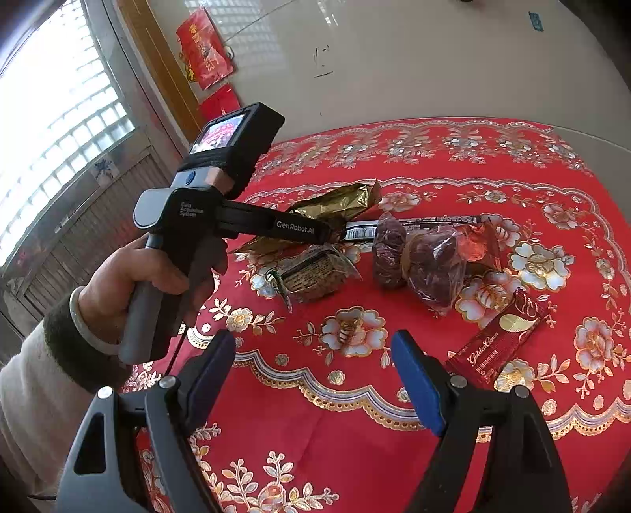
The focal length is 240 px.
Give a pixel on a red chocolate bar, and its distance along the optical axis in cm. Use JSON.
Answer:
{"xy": [497, 343], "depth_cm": 11.5}

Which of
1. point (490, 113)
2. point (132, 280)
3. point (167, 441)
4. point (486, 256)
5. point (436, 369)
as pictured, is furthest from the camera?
point (490, 113)

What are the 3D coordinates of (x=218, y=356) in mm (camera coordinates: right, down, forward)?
(-40, 38, 93)

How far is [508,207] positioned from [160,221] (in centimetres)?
30.5

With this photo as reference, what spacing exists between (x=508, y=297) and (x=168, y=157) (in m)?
0.90

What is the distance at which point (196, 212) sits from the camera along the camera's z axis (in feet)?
0.42

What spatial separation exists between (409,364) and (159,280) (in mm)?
140

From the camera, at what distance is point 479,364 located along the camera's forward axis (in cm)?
11.3

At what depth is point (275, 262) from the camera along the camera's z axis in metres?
0.27

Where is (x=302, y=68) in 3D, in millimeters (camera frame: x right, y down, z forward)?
(-27, -503, 466)

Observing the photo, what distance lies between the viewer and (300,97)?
1.758 feet

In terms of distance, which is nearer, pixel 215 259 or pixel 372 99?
pixel 215 259

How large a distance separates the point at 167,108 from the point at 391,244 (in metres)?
0.84

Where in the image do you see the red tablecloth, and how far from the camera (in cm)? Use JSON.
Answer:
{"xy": [355, 414], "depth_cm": 13.2}

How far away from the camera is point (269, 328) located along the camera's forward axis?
0.21m

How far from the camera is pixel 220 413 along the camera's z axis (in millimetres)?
162

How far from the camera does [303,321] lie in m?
0.20

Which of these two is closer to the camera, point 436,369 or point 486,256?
point 436,369

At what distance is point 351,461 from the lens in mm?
111
